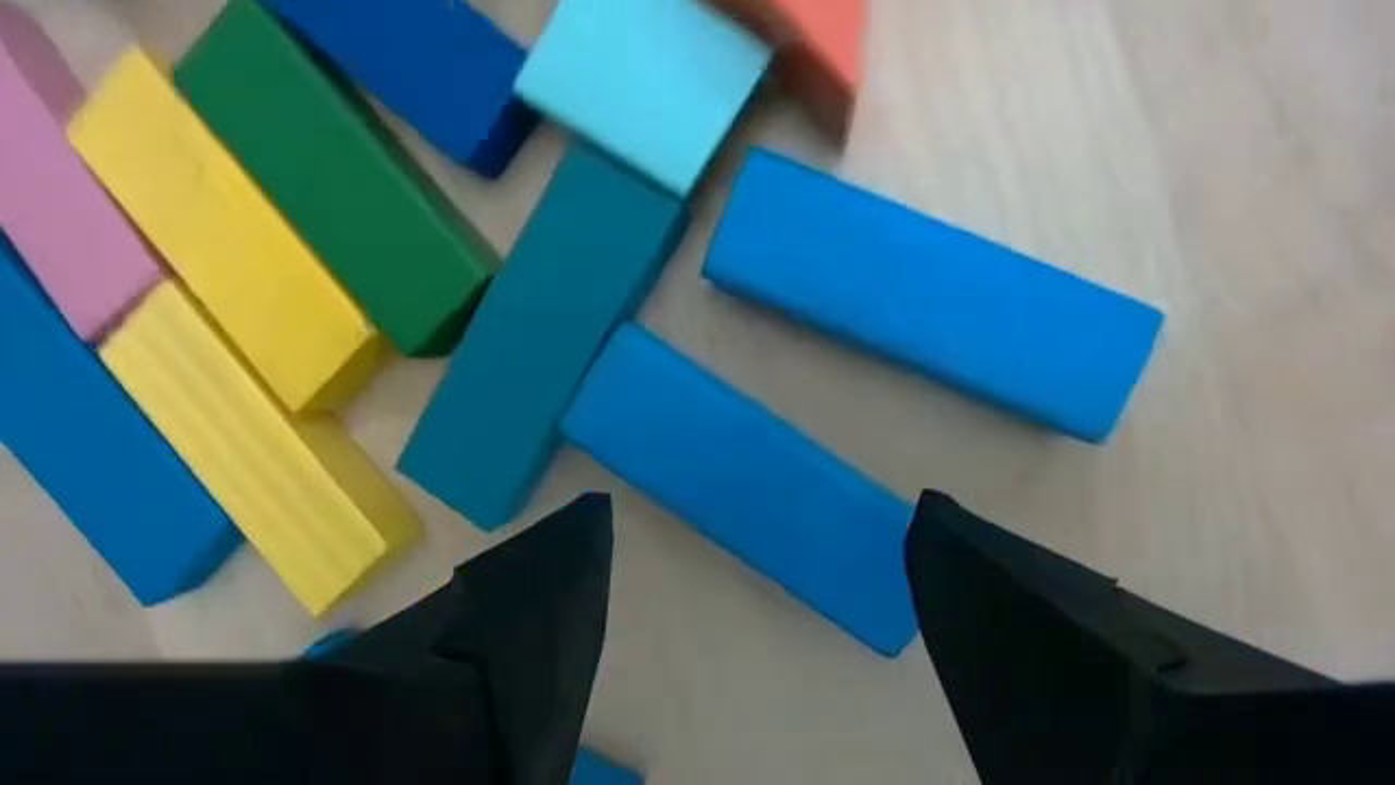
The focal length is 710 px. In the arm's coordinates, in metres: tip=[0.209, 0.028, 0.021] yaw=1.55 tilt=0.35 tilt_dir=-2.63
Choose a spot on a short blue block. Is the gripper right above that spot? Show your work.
Short blue block: pixel (79, 435)
Spot straight below the gripper: (777, 495)
Offset right in the picture ~ -0.148 m
Offset up in the picture ~ 0.007 m
Picture right, in the arm's axes = (cos(yaw), sin(yaw)) = (cos(1.55), sin(1.55)) = (0.021, 1.000)
Picture up, in the arm's axes = (-sin(yaw), cos(yaw)) = (-1.000, 0.021)
Move = offset right * picture right + offset up * picture up = -0.148 * (0.021, 1.000) + 0.007 * (-1.000, 0.021) = (-0.010, -0.148) m
Target = tip + move = (0.209, 0.028) + (-0.010, -0.148) = (0.199, -0.120) m
Distance to move = sqrt((-0.010)**2 + (-0.148)**2) = 0.148 m
Lined up (within 0.02 m)? 0.148 >= 0.02, so no
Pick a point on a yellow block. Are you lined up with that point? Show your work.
Yellow block: pixel (297, 328)
Spot straight below the gripper: (777, 495)
Offset right in the picture ~ -0.095 m
Offset up in the picture ~ 0.030 m
Picture right, in the arm's axes = (cos(yaw), sin(yaw)) = (cos(1.55), sin(1.55)) = (0.021, 1.000)
Picture up, in the arm's axes = (-sin(yaw), cos(yaw)) = (-1.000, 0.021)
Move = offset right * picture right + offset up * picture up = -0.095 * (0.021, 1.000) + 0.030 * (-1.000, 0.021) = (-0.032, -0.094) m
Target = tip + move = (0.209, 0.028) + (-0.032, -0.094) = (0.177, -0.066) m
Distance to move = sqrt((-0.032)**2 + (-0.094)**2) = 0.099 m
Lined up (within 0.02 m)? 0.099 >= 0.02, so no
